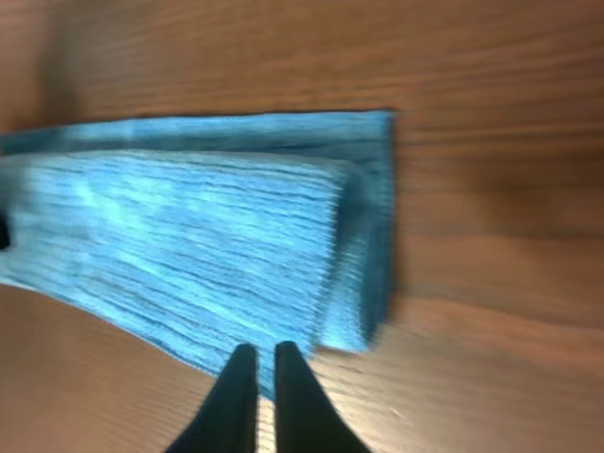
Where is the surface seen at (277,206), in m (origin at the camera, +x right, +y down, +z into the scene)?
(-0.010, -0.008, 0.161)

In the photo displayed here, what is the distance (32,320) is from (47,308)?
2.1 cm

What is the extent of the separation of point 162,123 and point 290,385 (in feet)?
0.641

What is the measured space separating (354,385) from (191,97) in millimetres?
168

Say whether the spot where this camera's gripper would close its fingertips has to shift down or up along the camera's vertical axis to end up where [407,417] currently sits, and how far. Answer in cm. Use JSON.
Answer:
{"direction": "down", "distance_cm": 4.2}

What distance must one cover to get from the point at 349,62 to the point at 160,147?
11.4 cm

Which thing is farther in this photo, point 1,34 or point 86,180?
point 1,34

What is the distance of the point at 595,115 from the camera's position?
14.7 cm

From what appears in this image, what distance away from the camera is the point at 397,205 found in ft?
0.567

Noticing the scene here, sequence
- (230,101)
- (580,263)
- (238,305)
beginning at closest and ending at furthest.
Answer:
(580,263) < (238,305) < (230,101)

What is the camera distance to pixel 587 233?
147mm

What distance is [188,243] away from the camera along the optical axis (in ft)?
0.610

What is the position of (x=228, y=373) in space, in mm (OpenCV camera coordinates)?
(-14, 28, 76)

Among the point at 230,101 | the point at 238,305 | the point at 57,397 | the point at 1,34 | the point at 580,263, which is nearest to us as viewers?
the point at 580,263

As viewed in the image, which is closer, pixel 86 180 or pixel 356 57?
pixel 356 57

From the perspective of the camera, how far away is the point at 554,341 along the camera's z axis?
5.87 inches

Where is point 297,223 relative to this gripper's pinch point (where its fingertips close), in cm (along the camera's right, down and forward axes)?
(0.8, -3.6, 6.4)

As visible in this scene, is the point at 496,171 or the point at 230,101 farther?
the point at 230,101

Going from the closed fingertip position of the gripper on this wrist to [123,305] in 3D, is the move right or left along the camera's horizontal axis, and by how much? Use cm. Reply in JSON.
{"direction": "left", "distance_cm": 8.5}

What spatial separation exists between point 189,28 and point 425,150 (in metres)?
0.150

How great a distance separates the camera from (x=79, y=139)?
258mm

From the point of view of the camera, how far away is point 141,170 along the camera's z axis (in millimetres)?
196

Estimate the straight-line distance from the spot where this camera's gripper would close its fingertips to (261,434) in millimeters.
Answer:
119

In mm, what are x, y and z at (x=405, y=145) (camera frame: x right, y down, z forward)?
(42, -33, 172)

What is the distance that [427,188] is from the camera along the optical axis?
168 millimetres

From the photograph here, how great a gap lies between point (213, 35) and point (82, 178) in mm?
107

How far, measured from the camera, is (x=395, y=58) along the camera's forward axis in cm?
17.5
